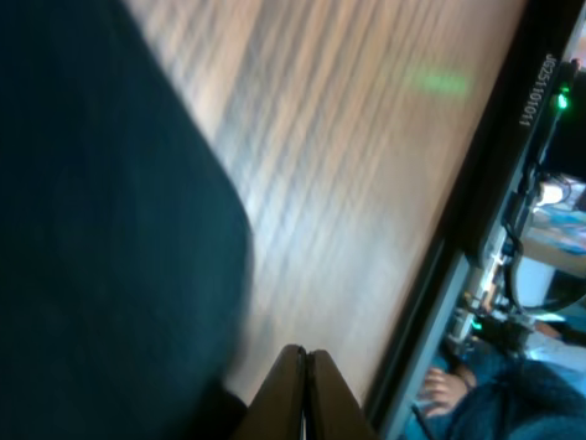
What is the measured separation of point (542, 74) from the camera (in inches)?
8.43

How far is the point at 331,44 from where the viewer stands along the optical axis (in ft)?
0.256

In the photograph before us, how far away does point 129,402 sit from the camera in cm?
6.6

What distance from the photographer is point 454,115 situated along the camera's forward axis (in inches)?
6.76

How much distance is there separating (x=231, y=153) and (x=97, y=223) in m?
0.024

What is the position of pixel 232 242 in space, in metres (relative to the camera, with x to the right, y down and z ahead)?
(-0.011, 0.004, 0.074)

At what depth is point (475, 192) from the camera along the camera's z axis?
223 mm

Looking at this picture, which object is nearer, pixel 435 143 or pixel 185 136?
pixel 185 136

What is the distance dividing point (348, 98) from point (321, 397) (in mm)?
63

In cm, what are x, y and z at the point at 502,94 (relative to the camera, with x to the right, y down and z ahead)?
(11.9, -7.1, 22.3)

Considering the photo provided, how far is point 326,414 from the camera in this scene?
61mm

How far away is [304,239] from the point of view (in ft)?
0.321

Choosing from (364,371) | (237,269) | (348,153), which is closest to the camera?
(237,269)

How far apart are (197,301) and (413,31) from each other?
0.293ft

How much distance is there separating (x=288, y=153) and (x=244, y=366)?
0.050 meters

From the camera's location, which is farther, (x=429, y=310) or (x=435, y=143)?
(x=429, y=310)

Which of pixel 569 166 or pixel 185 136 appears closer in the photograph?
pixel 185 136

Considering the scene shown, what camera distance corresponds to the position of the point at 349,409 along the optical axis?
63 mm

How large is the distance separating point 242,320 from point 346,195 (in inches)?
1.74

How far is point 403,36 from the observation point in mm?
104

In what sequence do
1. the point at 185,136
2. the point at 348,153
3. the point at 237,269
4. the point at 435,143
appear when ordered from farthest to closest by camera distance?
the point at 435,143 > the point at 348,153 > the point at 237,269 > the point at 185,136

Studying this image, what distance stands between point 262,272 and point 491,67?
17.8 centimetres

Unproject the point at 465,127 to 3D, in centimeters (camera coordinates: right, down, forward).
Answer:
(8.5, -4.6, 19.5)
